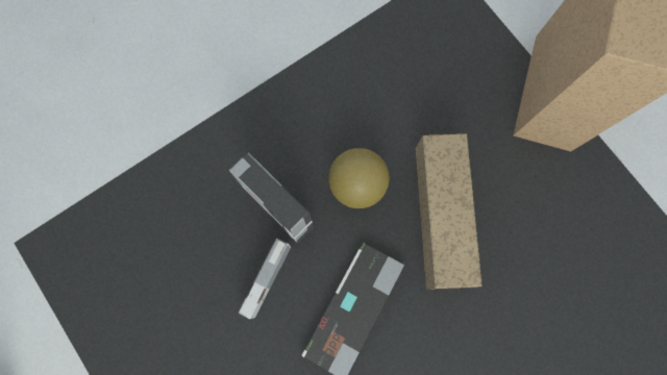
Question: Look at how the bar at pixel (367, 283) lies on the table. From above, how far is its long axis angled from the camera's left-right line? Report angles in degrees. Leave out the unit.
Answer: 61

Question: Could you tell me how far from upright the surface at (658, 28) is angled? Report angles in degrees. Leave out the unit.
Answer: 90

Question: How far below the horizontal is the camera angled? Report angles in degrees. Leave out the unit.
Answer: 78

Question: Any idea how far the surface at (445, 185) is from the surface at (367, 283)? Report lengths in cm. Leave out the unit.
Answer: 8

